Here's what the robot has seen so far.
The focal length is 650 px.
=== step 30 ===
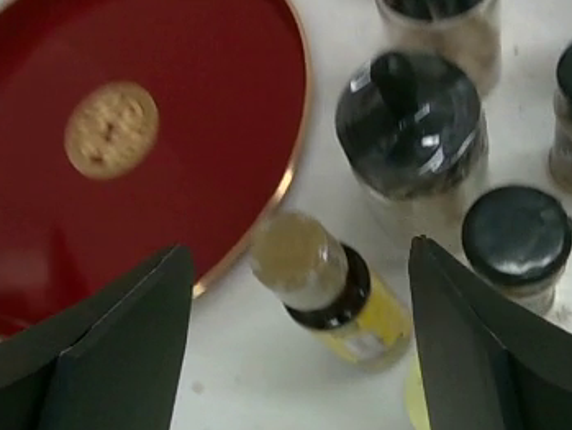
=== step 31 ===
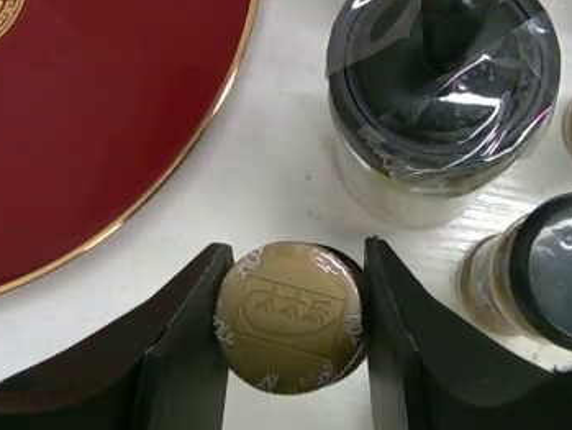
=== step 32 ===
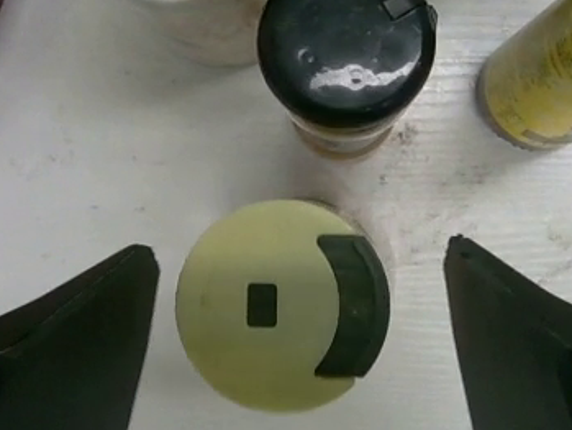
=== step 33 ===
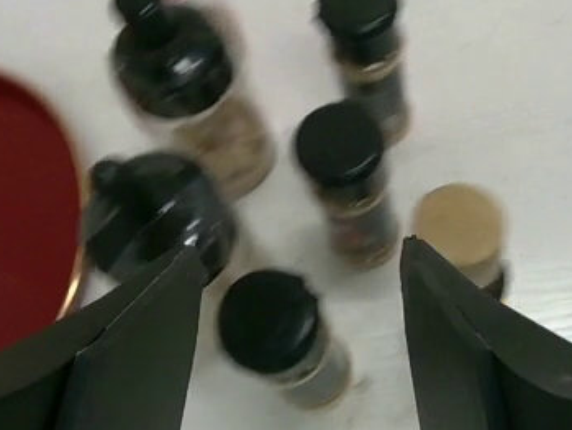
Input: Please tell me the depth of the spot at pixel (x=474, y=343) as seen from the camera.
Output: About 86 millimetres.
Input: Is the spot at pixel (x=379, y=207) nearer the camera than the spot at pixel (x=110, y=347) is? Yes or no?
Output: No
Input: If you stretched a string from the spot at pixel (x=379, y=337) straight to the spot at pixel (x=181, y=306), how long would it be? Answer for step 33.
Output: About 219 millimetres, straight-line.
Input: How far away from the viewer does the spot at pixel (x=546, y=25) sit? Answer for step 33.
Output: Estimated at 391 millimetres.
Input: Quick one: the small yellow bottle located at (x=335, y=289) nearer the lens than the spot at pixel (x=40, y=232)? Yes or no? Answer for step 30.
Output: Yes
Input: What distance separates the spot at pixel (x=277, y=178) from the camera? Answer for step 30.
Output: Estimated at 393 millimetres.
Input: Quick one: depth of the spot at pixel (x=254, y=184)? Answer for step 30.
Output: Somewhere near 398 millimetres.
